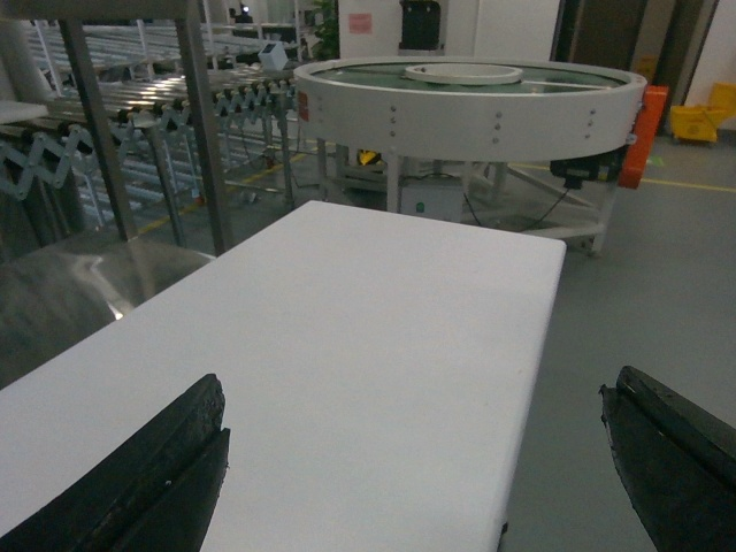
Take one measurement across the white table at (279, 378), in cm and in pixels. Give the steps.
Real span ≈ 52.0 cm
Endpoints: (52, 360), (530, 398)
Span in the image = √((530 - 52)² + (398 - 360)²) = 480 px
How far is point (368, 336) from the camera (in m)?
0.564
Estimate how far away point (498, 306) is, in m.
0.618
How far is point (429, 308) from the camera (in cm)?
61.9
